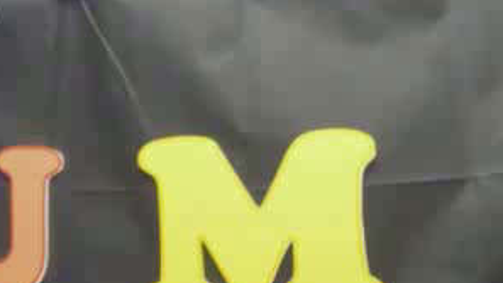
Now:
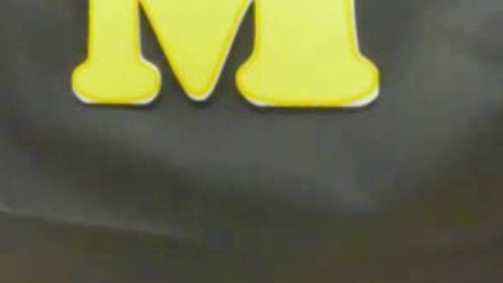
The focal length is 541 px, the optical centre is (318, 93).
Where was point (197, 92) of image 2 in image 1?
out of view
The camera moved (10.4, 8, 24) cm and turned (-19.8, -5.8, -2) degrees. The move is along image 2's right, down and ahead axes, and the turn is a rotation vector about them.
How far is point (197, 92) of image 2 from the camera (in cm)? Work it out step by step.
Same point in image 1: out of view, so can't triangulate
Estimated depth: about 57.2 cm
